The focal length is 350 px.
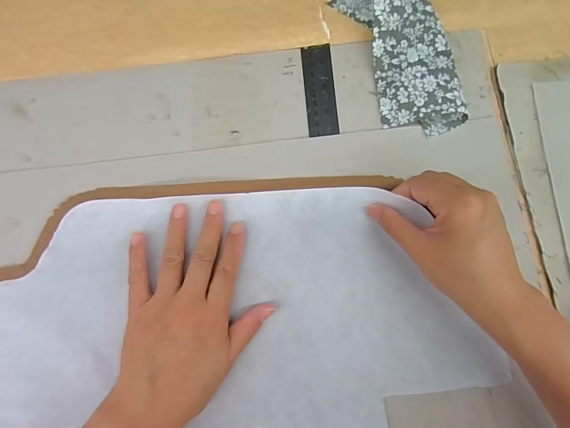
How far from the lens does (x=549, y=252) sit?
0.319 meters

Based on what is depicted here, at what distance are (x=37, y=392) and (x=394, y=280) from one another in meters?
0.297

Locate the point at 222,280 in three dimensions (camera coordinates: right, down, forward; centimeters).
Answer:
(-5.0, 5.3, 27.9)

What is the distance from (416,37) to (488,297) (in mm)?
241

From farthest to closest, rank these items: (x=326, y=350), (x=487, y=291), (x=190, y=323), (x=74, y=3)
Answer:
(x=74, y=3), (x=326, y=350), (x=190, y=323), (x=487, y=291)

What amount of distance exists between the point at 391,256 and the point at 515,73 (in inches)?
8.83

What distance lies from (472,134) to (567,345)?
193mm

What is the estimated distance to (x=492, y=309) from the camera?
0.768 feet

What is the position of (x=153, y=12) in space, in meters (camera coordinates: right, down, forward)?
(-0.123, -0.187, 0.325)

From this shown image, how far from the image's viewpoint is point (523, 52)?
0.356 m

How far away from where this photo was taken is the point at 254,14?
0.333 m

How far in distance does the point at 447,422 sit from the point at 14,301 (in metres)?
0.367

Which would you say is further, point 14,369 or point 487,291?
point 14,369

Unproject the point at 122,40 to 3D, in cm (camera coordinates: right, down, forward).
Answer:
(-14.8, -15.9, 31.9)

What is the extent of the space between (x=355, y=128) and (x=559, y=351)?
228mm

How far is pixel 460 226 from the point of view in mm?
239

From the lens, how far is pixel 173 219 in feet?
0.963

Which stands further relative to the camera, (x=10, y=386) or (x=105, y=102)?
(x=105, y=102)

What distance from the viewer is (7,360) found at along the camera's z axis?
10.63 inches

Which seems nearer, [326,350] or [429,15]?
[326,350]

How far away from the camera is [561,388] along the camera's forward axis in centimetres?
22.6

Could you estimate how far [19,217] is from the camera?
0.292 meters

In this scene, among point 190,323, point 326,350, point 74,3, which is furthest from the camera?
point 74,3
